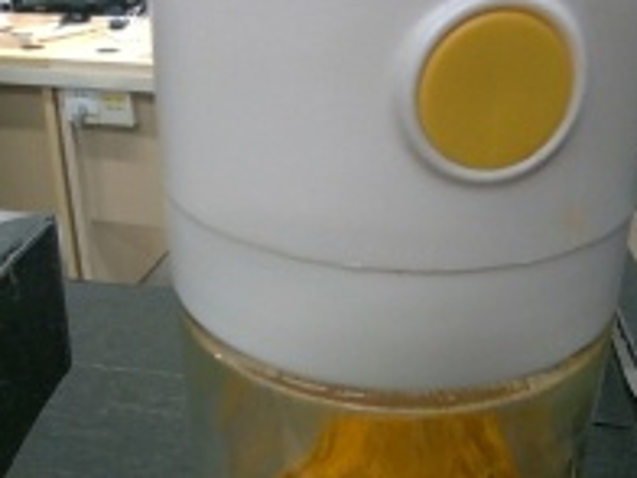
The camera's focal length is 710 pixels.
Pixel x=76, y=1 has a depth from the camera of 2.43 meters.
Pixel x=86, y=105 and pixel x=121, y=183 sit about 0.21 meters from each other.
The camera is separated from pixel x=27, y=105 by 1.75 meters.
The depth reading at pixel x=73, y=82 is 1.69 meters.
